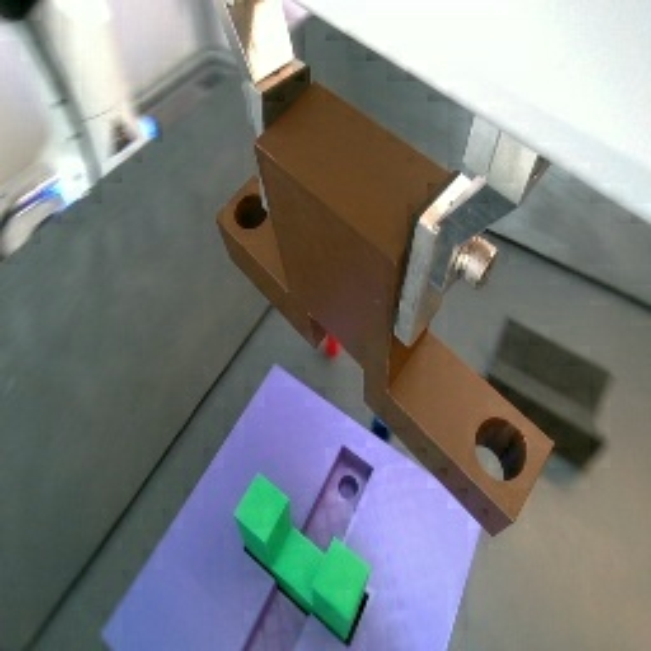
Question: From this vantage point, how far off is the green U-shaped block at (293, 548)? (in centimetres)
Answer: Depth: 32.7 centimeters.

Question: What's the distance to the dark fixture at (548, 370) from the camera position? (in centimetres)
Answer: Looks like 46.4 centimeters.

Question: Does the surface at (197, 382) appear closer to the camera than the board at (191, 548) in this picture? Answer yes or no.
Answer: No

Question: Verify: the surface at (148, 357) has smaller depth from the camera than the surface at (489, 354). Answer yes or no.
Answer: Yes

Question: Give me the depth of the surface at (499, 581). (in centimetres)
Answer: About 37.1 centimeters.

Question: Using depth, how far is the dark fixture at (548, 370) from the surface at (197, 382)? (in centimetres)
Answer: Straight line: 41.1 centimeters.

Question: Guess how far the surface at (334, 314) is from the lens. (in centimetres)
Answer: Depth: 18.1 centimeters.

